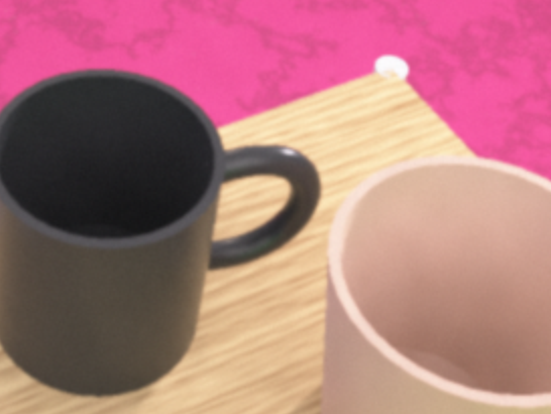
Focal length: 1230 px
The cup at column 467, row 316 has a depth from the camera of 39.9 cm.
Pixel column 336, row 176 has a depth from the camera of 46.3 cm.
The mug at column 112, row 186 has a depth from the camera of 41.1 cm.
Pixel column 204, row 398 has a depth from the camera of 39.4 cm.
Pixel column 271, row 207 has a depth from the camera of 44.9 cm.
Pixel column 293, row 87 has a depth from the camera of 206.2 cm.
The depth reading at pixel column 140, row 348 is 37.2 cm.
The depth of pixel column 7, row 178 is 37.4 cm.
